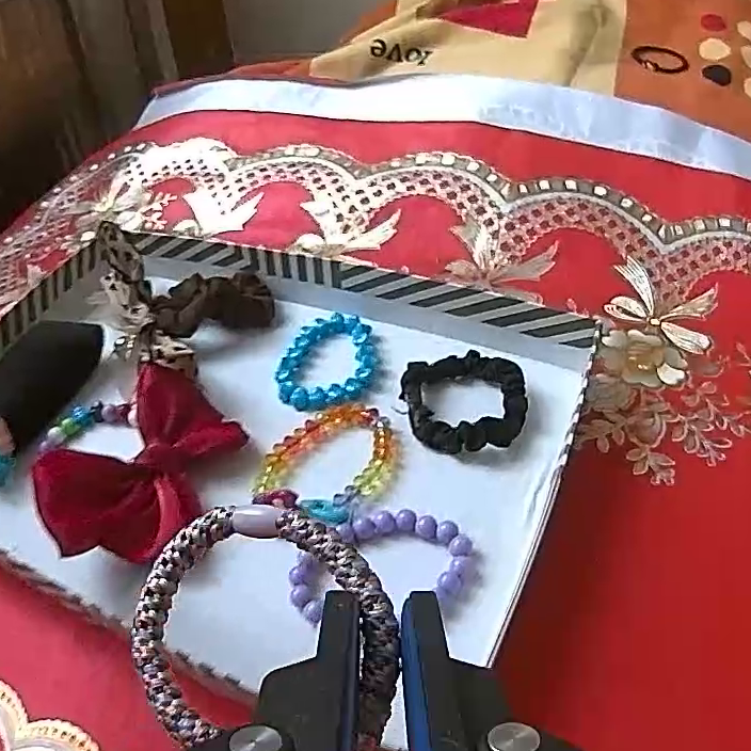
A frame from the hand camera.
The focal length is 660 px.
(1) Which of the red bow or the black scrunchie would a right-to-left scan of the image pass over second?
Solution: The red bow
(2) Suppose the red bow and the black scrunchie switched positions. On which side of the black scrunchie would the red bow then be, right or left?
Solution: Right
